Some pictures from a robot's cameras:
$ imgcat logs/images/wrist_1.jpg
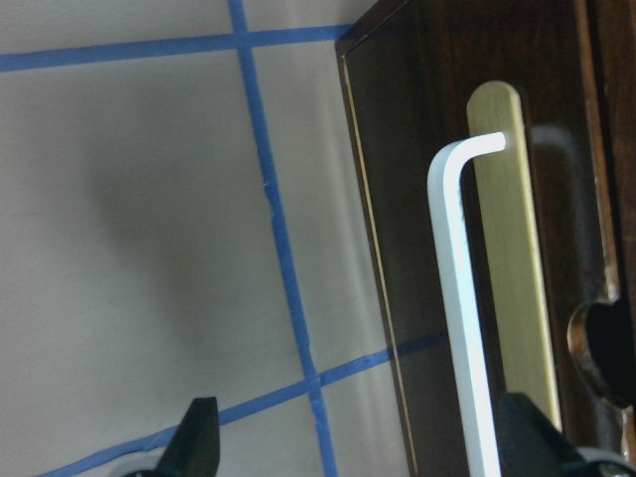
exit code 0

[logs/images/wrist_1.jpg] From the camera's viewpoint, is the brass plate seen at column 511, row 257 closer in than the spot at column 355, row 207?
yes
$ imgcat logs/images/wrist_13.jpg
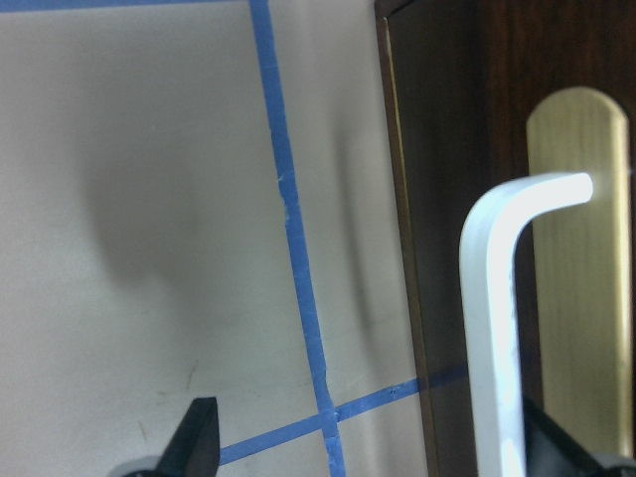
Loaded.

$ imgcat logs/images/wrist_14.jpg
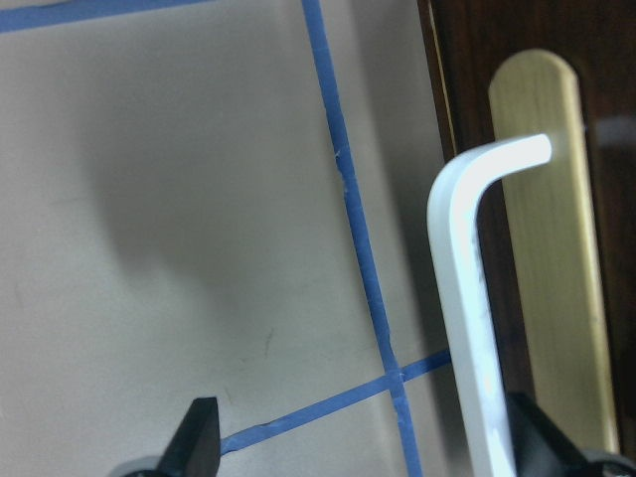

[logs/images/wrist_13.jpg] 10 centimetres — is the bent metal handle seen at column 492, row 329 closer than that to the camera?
no
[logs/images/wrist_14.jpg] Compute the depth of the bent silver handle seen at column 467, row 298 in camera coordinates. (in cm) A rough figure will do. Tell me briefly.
Somewhere near 17 centimetres.
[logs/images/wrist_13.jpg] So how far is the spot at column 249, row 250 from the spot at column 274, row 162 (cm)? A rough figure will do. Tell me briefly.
About 5 centimetres.
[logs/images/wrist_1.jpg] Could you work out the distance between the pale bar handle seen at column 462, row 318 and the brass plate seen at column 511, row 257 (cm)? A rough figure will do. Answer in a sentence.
The distance is about 3 centimetres.
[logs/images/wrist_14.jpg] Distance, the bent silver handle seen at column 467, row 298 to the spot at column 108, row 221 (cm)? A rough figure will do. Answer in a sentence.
The distance is about 18 centimetres.
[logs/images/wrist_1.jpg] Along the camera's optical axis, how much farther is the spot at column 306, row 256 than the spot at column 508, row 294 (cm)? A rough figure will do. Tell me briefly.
Something like 13 centimetres.
